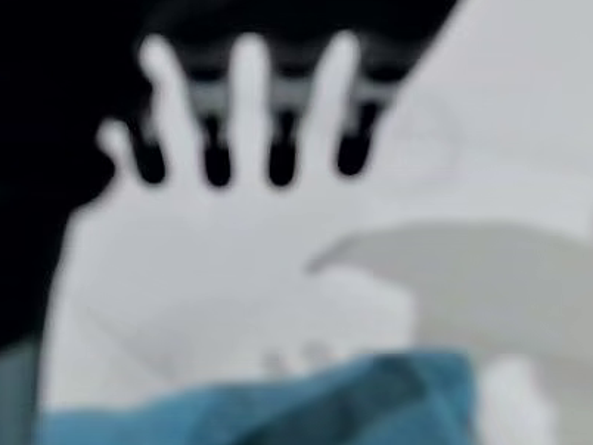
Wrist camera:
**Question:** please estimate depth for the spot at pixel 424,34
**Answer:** Approx. 3.1 in.

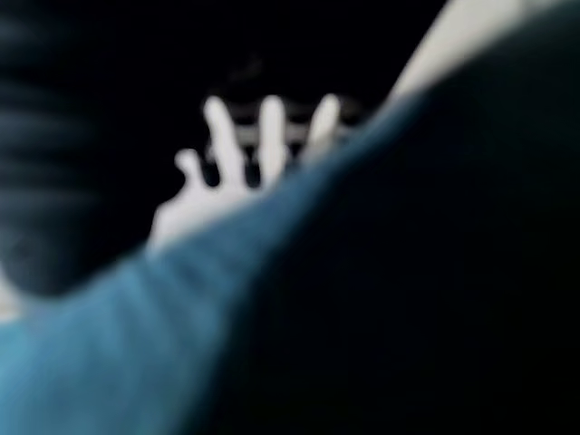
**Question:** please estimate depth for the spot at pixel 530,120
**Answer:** Approx. 3.7 in.

